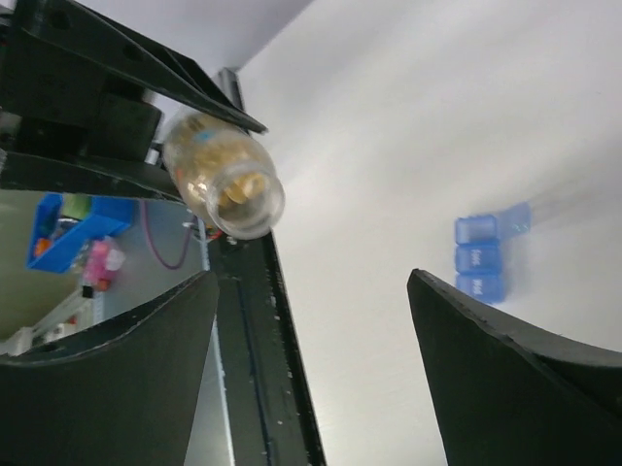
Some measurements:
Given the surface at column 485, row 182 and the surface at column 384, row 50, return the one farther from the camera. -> the surface at column 384, row 50
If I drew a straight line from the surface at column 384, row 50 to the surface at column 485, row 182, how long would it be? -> 0.259 metres
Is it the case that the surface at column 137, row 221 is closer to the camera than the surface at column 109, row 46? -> no
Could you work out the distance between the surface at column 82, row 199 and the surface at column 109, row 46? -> 0.758 metres
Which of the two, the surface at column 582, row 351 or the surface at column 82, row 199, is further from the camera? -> the surface at column 82, row 199
